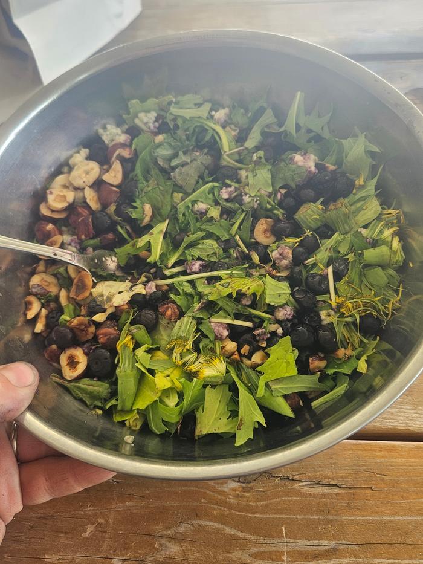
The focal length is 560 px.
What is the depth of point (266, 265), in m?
0.297
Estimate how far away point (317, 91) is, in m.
0.317
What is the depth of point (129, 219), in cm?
31.1
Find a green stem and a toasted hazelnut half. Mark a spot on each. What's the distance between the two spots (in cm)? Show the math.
Green stem: at (191, 277), depth ~ 29.3 cm
Toasted hazelnut half: at (73, 363), depth ~ 28.0 cm
Offset in the image plane ~ 7.3 cm
Depth offset = 29.3 - 28.0 = 1.3 cm
Distance = sqrt(offset in the image plane**2 + depth offset**2) = sqrt(7.3**2 + 1.3**2) = 7.4 cm
